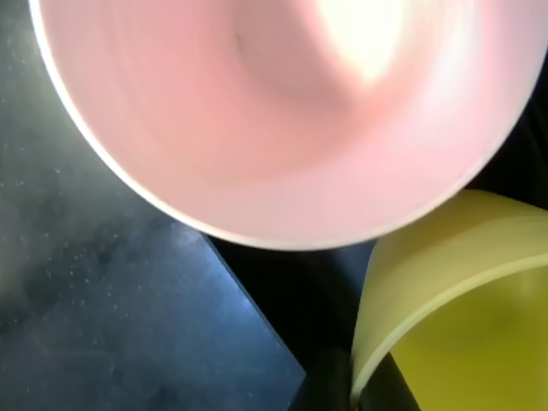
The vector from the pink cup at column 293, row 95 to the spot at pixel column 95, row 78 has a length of 0.063 m.
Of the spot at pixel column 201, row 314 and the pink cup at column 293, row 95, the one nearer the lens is the pink cup at column 293, row 95.
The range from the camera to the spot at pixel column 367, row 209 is 0.082 m.
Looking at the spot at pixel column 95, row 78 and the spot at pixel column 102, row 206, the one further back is the spot at pixel column 102, row 206.
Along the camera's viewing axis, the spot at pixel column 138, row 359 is 0.191 m out.
